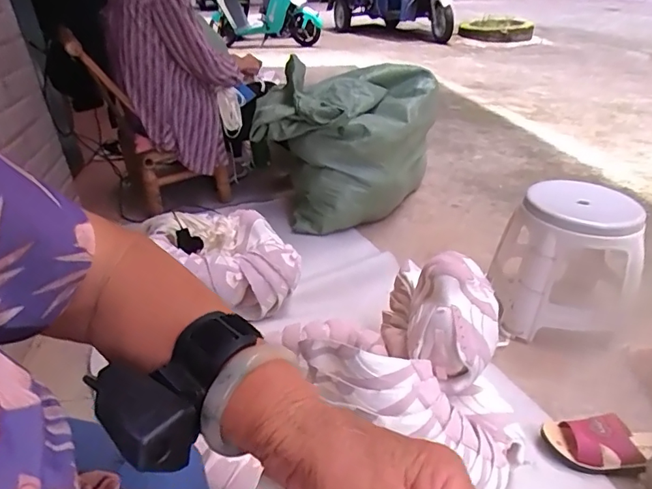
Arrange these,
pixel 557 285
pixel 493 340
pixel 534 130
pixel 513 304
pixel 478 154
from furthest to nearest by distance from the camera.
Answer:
pixel 534 130
pixel 478 154
pixel 557 285
pixel 513 304
pixel 493 340

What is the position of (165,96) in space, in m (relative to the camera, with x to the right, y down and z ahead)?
(-0.475, -0.437, 1.402)

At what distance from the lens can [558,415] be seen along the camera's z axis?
92.5cm

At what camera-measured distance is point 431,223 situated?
151.6 cm

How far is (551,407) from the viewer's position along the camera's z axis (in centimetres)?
94.6

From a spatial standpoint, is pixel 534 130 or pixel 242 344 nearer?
pixel 242 344

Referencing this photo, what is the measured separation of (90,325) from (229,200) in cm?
140.8

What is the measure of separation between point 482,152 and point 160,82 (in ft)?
4.753

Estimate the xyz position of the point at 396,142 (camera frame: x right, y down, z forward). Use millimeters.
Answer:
(204, -295, 1368)

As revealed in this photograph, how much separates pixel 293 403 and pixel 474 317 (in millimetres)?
595

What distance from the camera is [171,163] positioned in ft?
4.887

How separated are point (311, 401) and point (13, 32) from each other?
1.266 metres

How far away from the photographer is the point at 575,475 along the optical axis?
0.808 meters

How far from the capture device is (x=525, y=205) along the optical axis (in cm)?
107.1

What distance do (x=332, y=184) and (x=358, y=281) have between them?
30.9 centimetres

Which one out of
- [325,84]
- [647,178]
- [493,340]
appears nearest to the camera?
[493,340]

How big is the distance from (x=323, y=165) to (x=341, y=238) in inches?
9.60

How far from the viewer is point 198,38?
132.6 cm

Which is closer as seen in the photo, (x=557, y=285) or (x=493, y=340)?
(x=493, y=340)

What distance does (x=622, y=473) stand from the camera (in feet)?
2.640

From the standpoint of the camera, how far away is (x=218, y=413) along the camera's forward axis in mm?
246

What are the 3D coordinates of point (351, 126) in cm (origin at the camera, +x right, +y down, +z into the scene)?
(7.2, -32.9, 131.9)

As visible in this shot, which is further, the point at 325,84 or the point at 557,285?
the point at 325,84
